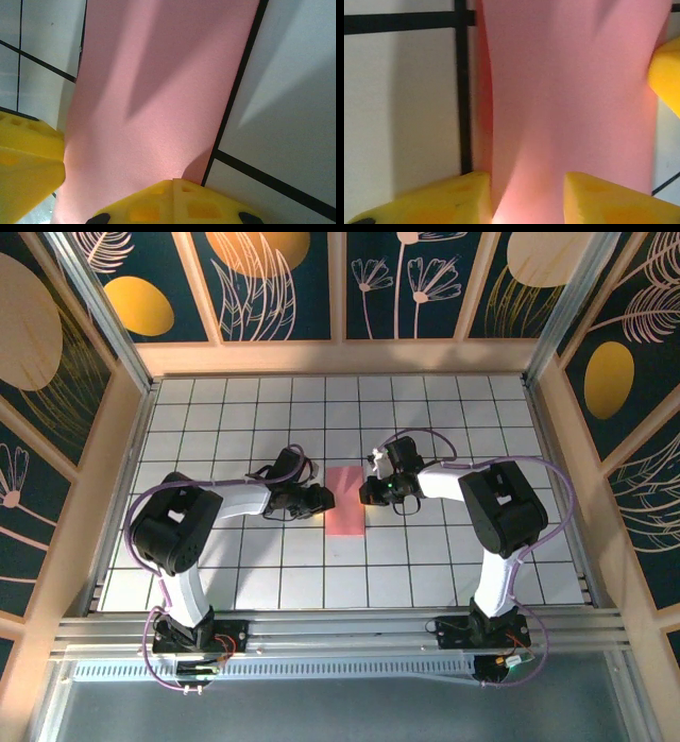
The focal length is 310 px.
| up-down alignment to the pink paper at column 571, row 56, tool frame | up 3.0 cm |
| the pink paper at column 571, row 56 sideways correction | right 1.5 cm |
